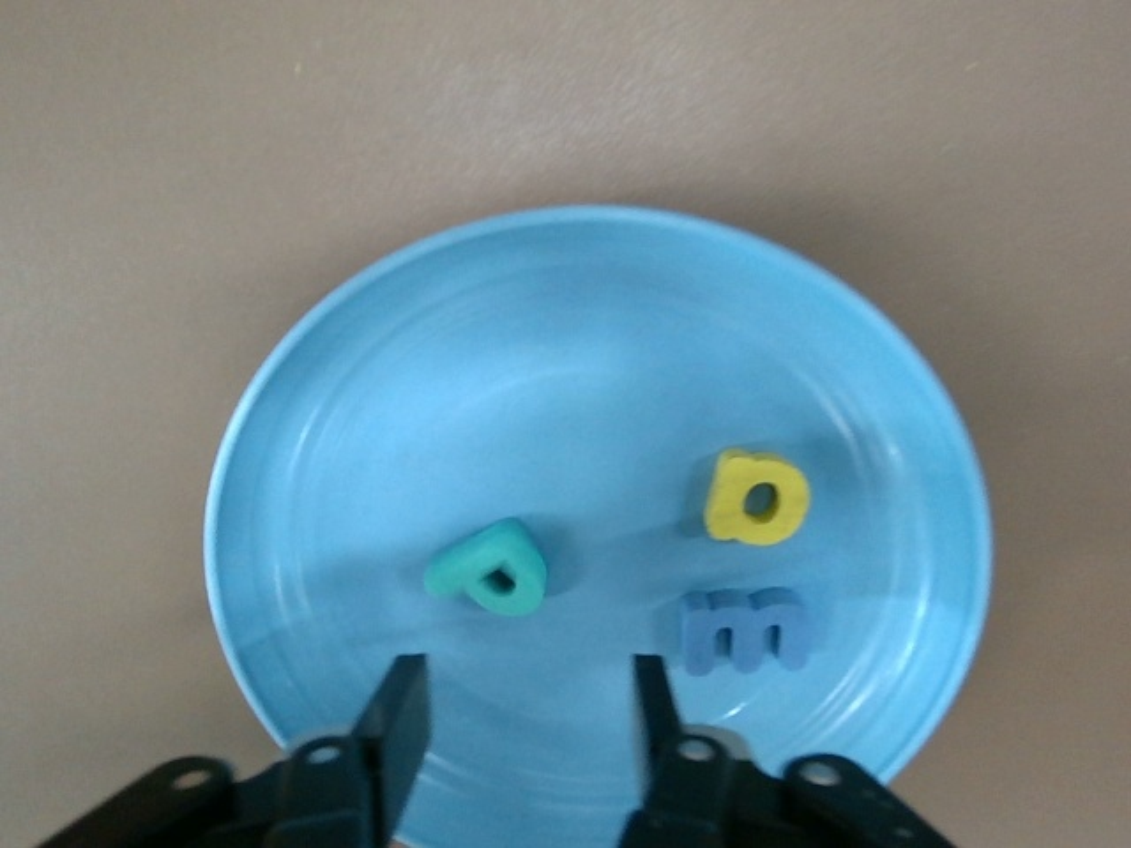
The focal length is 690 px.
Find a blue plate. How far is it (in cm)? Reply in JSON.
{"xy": [555, 370], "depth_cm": 17.3}
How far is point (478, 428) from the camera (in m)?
0.179
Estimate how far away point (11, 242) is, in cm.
17.4
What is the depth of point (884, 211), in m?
0.167
